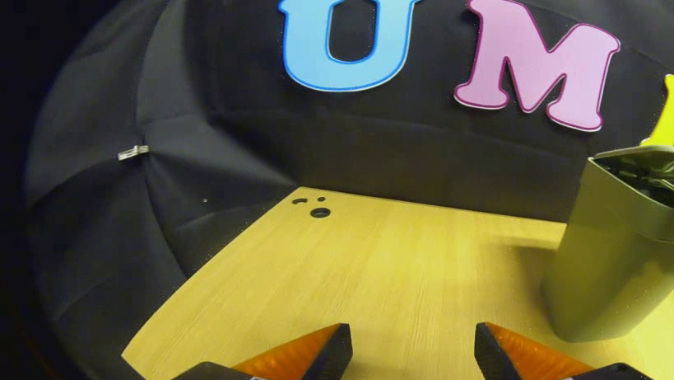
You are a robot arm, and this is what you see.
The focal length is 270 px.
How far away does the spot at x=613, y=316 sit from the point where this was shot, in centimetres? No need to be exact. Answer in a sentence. The spot at x=613, y=316 appears at a camera distance of 16 cm.
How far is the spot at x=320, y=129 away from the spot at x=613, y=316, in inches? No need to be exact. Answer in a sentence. The direct distance between the spot at x=320, y=129 and the spot at x=613, y=316 works out to 29 in.
